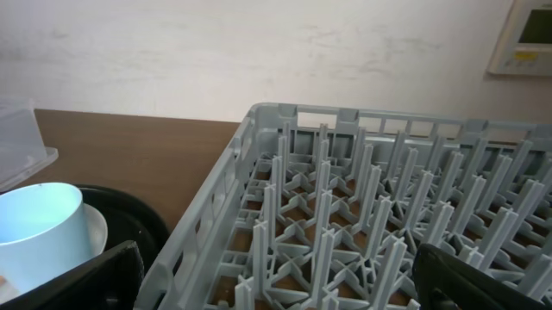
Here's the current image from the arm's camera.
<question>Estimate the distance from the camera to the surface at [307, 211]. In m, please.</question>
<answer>I'd estimate 0.357 m.</answer>
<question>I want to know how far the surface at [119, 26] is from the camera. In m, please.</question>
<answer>It's about 0.565 m away.</answer>
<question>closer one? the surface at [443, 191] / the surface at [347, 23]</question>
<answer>The surface at [443, 191], I think.</answer>
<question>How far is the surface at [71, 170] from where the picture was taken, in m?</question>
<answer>The camera is 0.451 m from the surface at [71, 170].</answer>
